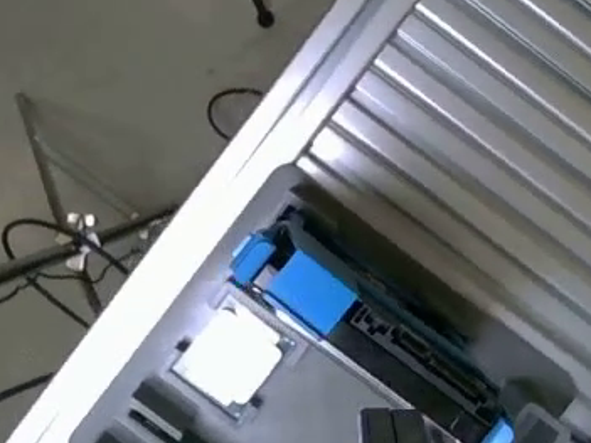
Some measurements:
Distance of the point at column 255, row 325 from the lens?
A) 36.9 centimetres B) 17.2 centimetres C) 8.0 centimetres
A
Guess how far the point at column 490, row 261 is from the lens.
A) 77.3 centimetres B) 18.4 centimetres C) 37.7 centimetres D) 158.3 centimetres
C
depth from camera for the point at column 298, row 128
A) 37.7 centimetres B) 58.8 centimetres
A
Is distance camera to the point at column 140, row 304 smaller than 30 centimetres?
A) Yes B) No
B
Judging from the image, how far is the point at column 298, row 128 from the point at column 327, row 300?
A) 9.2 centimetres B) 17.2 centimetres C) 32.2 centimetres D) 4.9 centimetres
B
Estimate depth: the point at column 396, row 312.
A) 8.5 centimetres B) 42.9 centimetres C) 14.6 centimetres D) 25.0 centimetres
D
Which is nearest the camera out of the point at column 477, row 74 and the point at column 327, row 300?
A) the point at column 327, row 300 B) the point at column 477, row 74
A
